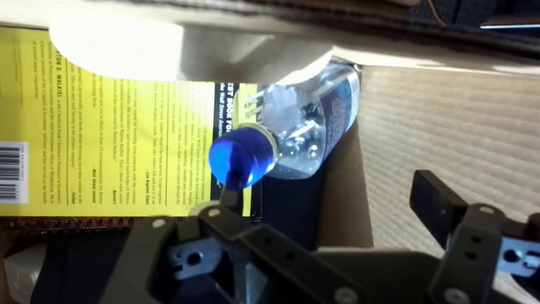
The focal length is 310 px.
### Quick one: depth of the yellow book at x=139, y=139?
Maybe 9.6 inches.

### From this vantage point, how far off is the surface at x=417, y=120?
8.8 inches.

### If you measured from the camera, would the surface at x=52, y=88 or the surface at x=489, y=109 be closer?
The surface at x=489, y=109 sits closer.

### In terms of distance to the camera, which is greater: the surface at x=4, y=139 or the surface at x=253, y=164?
I'd go with the surface at x=4, y=139.

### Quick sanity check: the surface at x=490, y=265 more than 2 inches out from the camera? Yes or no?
yes

